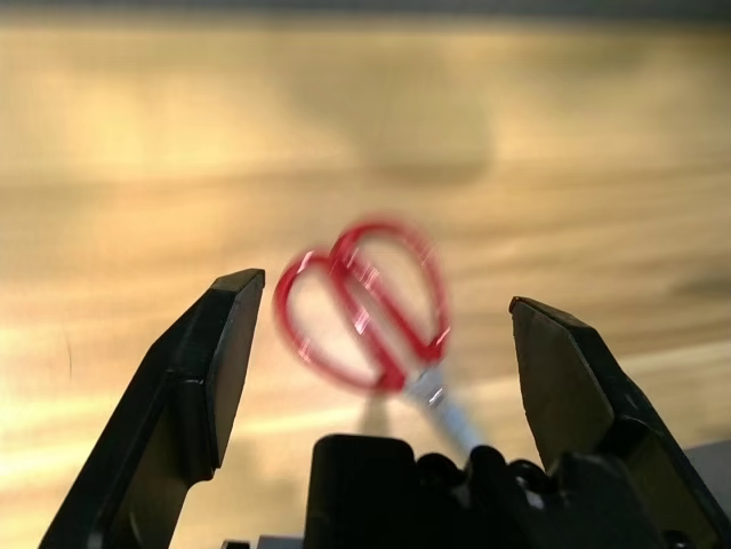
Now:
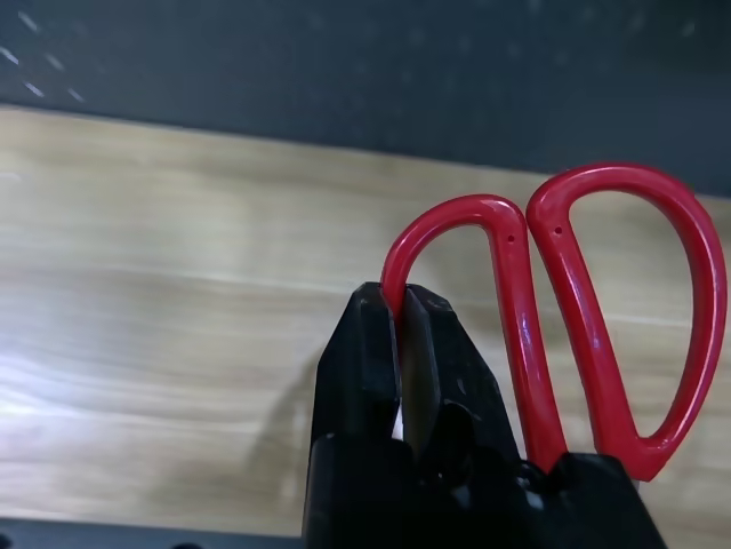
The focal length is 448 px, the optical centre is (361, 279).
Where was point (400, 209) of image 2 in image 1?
[291, 74]
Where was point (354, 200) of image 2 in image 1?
[242, 72]
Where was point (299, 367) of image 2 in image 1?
[219, 241]
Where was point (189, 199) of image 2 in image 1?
[59, 96]
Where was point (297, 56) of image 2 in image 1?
out of view
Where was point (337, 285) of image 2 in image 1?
[241, 157]
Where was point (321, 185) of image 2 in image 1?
[204, 62]
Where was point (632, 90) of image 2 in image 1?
out of view
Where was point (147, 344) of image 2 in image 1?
[53, 250]
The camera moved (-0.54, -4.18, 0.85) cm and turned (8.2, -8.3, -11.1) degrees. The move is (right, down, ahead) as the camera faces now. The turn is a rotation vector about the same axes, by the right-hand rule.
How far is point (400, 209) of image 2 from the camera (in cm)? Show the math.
In image 1: (291, 74)
Lens distortion: small
Corrected for the turn = (291, 74) rotated by (-8.2, 8.3, 11.1) degrees = (390, 145)
Shift in y = 145 - 209 = -64 px
Pixels from centre = 145 - 279 = -134 px
Depth = (focal length * move down - pixels from centre * move ahead) / shift = (448 * (-4.18) - (-134) * 0.85) / (-64) = (-1872.64 - (-113.9)) / (-64) = -1758.74 / (-64) = 27.5 cm
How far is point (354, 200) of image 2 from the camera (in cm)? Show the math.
In image 1: (242, 72)
Lens distortion: small
Corrected for the turn = (242, 72) rotated by (-8.2, 8.3, 11.1) degrees = (346, 137)
Shift in y = 137 - 200 = -63 px
Pixels from centre = 137 - 279 = -142 px
Depth = (focal length * move down - pixels from centre * move ahead) / shift = (448 * (-4.18) - (-142) * 0.85) / (-63) = (-1872.64 - (-120.7)) / (-63) = -1751.94 / (-63) = 27.8 cm
